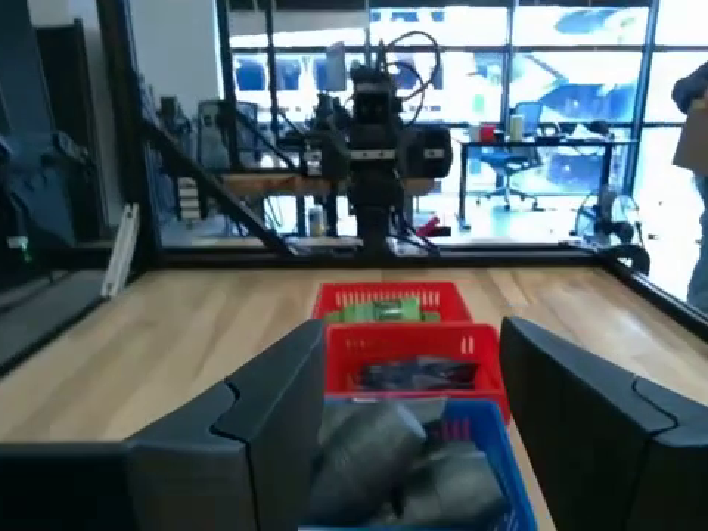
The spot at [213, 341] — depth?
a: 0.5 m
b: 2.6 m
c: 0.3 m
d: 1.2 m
a
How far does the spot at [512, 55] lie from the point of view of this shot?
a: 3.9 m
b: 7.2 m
a
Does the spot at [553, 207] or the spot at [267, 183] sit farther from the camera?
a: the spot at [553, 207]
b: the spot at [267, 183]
a
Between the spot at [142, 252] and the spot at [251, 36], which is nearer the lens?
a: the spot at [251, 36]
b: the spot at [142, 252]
b
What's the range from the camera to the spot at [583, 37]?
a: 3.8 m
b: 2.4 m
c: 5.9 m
a
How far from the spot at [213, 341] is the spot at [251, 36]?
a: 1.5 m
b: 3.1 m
b
